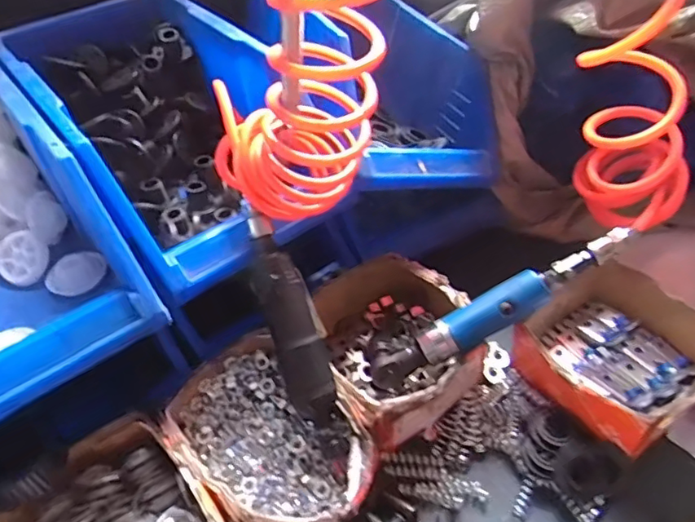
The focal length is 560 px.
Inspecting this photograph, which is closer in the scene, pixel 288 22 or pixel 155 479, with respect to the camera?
pixel 288 22

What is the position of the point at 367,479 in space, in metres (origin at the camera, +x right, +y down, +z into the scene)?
(0.016, 0.172, 0.439)

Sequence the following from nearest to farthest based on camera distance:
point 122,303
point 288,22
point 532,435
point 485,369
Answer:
1. point 288,22
2. point 122,303
3. point 532,435
4. point 485,369

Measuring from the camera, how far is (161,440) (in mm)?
464

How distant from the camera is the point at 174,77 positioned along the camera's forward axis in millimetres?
626

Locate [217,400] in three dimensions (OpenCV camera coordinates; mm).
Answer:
(-119, 129, 522)

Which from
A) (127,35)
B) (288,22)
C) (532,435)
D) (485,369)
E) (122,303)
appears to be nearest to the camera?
(288,22)

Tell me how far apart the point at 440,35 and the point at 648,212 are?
0.31 m

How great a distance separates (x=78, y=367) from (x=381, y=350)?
0.26 metres

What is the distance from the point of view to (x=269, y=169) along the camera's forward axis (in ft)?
1.46

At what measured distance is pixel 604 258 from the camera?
0.49 meters

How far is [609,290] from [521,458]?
197 millimetres

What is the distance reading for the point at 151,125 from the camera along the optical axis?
604 millimetres

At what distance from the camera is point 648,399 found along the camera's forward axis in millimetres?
482

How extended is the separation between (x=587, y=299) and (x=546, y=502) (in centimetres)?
21.5

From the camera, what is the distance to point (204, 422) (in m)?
0.51

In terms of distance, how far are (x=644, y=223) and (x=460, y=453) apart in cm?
26.9

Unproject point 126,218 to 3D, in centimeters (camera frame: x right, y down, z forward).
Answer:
(-17.1, -3.3, 44.4)

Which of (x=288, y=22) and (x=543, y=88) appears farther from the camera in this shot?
(x=543, y=88)

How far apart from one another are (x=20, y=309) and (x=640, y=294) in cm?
57.0

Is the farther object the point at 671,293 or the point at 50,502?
the point at 671,293

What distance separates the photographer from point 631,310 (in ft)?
1.80

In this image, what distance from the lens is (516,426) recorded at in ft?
1.65
